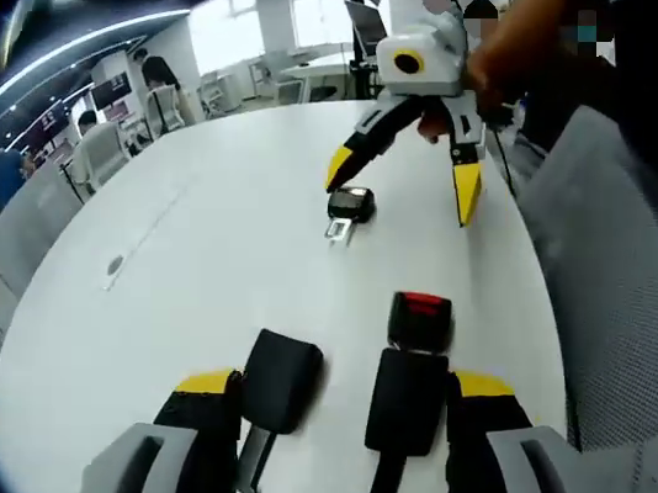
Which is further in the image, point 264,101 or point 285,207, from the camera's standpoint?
point 264,101

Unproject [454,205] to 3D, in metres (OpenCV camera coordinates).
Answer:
(0.166, -0.056, 0.318)

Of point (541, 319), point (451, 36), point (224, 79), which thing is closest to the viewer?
point (451, 36)

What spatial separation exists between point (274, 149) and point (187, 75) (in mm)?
4873

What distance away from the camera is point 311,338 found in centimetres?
22.2

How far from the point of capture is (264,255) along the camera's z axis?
0.999 ft

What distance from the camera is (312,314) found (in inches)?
9.42

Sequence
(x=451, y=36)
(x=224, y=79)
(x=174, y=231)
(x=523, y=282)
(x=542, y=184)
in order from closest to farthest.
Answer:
1. (x=451, y=36)
2. (x=523, y=282)
3. (x=542, y=184)
4. (x=174, y=231)
5. (x=224, y=79)

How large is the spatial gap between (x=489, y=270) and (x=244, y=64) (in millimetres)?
5083

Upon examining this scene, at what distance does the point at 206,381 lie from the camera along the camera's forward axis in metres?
0.087

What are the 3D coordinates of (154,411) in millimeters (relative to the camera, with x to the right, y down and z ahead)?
(-175, 161, 178)

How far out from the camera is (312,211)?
1.146ft

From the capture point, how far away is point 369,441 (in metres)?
0.138

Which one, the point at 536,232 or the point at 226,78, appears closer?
the point at 536,232

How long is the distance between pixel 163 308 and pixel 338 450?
0.251m

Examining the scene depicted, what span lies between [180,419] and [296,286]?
0.671ft

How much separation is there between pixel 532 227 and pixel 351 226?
0.821ft

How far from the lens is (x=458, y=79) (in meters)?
0.168

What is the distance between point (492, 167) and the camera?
377 mm

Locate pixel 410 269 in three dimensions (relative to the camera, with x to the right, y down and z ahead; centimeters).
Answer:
(8.4, 2.3, 25.8)

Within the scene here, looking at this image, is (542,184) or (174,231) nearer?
(542,184)

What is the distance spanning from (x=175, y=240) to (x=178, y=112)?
10.296 ft

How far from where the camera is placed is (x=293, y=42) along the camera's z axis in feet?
11.368
